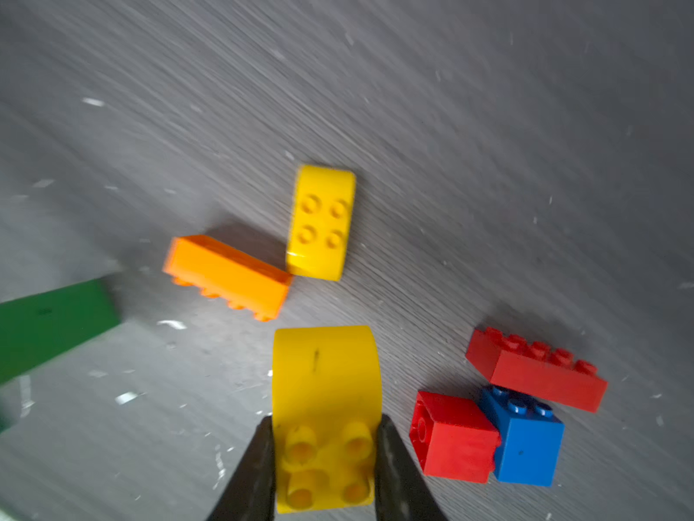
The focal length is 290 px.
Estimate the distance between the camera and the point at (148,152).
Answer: 170 mm
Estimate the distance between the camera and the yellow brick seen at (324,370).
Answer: 86 mm
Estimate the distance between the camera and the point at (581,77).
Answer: 180 mm
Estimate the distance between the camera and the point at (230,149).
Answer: 173 mm
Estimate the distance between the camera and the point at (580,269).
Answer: 194 mm
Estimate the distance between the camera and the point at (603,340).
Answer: 201 mm
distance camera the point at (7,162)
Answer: 166 mm
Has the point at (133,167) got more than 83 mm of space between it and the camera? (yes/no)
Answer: yes
